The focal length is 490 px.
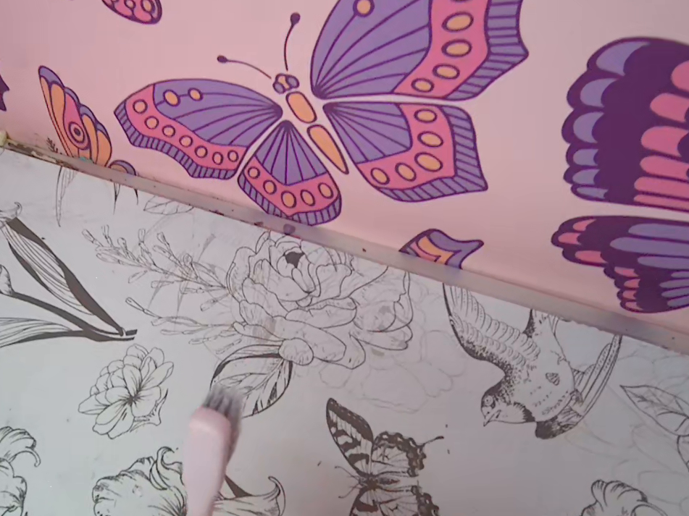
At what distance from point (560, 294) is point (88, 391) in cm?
34.5

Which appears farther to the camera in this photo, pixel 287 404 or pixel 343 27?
pixel 343 27

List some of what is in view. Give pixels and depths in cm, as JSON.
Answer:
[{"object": "pink toothbrush", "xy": [206, 469], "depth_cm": 9.7}]

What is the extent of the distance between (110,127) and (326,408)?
0.32 meters

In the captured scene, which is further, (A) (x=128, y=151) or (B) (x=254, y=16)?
(A) (x=128, y=151)

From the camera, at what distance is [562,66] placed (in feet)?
1.04

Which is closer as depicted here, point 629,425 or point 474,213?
point 629,425

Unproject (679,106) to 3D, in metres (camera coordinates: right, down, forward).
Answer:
(0.169, -0.071, 0.319)

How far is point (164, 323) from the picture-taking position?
1.076 ft

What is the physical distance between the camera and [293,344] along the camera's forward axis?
0.33 metres

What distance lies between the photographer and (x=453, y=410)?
1.039 ft

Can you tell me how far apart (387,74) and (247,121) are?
4.40 inches

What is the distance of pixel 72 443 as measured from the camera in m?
0.26

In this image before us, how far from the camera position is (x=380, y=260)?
1.303 feet

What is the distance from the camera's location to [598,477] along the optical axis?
303 millimetres

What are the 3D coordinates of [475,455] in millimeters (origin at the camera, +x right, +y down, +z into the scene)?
(72, 107, 300)

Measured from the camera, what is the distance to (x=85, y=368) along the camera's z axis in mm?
294

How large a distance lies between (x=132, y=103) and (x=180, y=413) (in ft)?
0.85
